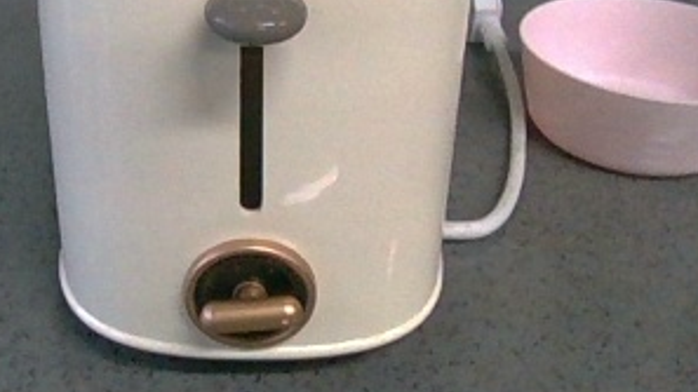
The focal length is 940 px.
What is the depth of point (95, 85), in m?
0.258
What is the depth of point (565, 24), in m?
0.476
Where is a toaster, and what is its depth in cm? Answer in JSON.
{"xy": [252, 5], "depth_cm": 22.0}
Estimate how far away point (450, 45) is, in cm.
26.3
